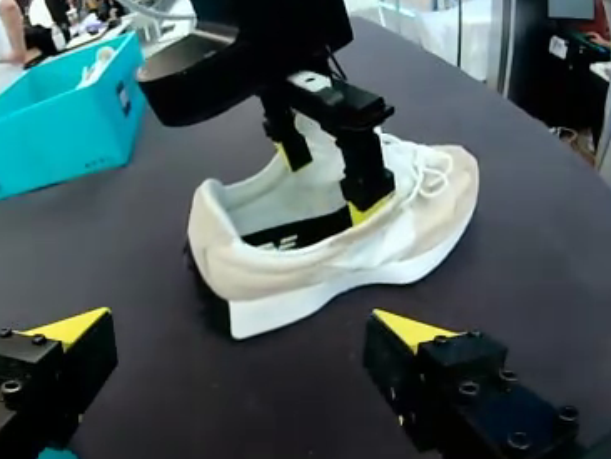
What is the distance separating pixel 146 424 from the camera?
221 mm

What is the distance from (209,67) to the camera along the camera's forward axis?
13.9 centimetres

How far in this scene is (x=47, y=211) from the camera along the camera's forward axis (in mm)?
410

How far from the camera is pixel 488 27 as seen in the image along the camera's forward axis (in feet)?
5.229

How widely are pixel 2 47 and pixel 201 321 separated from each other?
162.9cm

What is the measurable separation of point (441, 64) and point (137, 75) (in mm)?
671

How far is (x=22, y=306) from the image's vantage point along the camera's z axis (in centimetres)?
29.3

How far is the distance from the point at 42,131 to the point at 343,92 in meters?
0.459

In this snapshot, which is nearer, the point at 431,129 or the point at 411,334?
the point at 411,334

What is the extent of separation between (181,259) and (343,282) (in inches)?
6.53

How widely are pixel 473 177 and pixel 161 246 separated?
32.1cm

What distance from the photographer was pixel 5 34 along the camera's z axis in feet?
3.077

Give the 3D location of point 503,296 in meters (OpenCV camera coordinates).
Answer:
(0.180, 0.064, 0.280)

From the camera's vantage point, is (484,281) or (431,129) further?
(431,129)

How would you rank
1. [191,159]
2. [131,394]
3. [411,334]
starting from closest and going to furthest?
[411,334] < [131,394] < [191,159]

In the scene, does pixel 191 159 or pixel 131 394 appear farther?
pixel 191 159

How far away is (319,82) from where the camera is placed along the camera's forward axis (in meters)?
0.171

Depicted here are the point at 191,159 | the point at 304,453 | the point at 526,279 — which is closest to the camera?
the point at 304,453

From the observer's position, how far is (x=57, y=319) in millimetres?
284

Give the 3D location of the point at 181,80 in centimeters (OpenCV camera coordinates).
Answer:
(-5.4, -6.5, 13.8)

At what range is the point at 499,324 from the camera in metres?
0.262

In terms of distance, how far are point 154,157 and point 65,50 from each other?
1838mm

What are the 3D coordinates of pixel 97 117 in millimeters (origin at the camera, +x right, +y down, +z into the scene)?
(-285, -151, 409)
